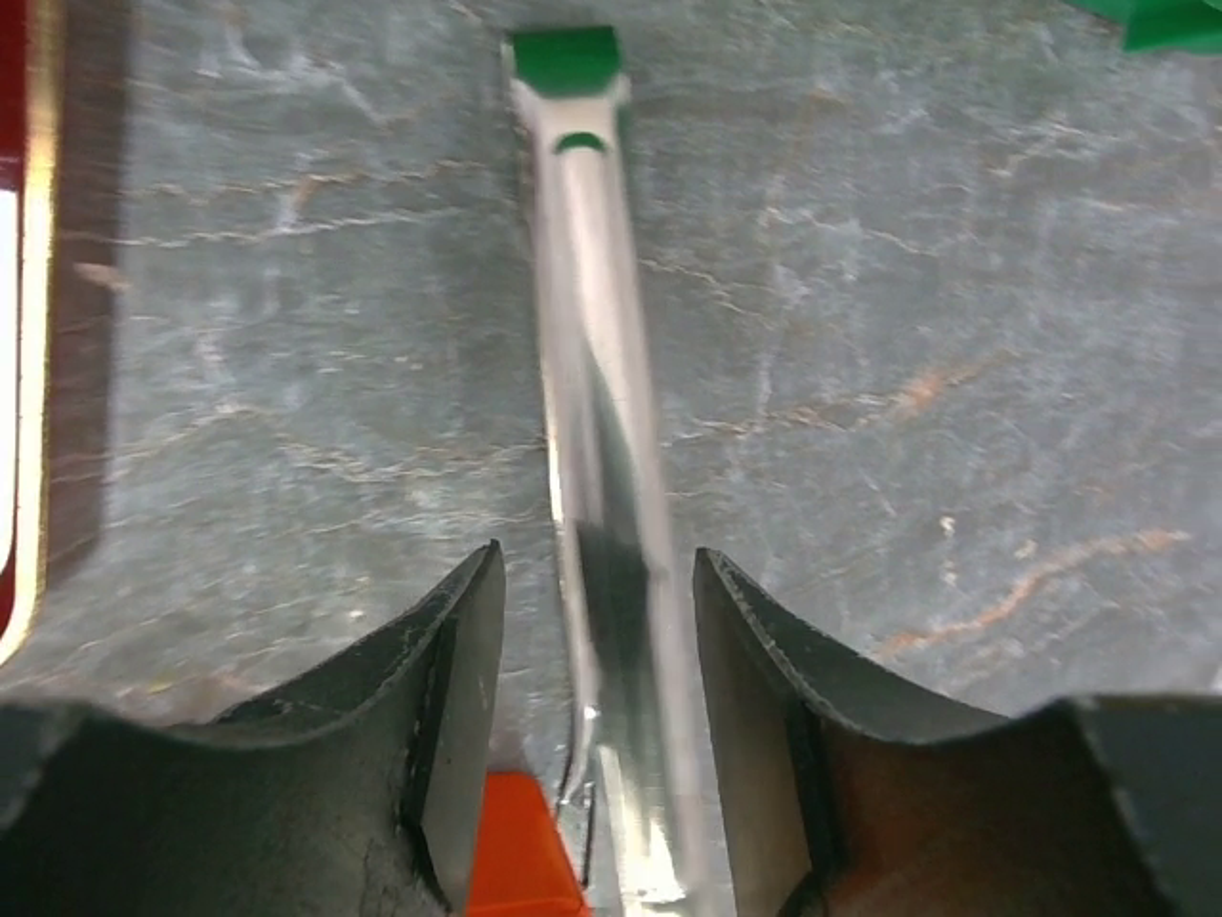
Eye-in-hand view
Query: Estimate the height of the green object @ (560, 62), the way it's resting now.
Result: about 0.016 meters
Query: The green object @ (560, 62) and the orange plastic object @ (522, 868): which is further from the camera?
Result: the orange plastic object
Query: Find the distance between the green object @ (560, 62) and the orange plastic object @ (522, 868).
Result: about 0.201 meters
